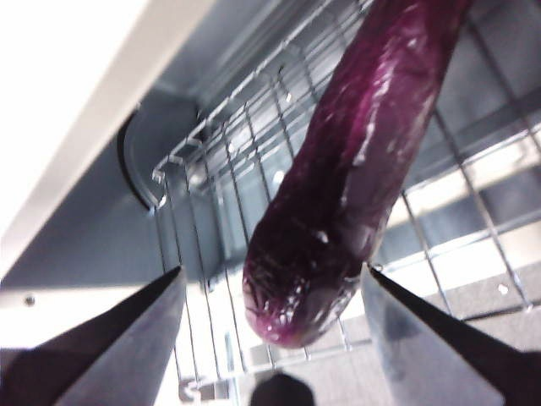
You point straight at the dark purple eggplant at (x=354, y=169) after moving 3 centimeters right and 4 centimeters up.
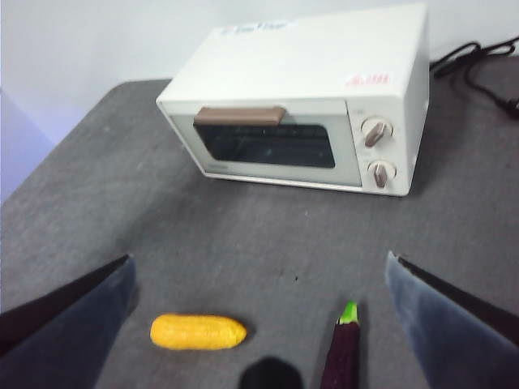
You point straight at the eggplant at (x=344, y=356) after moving 9 centimeters right and 24 centimeters down.
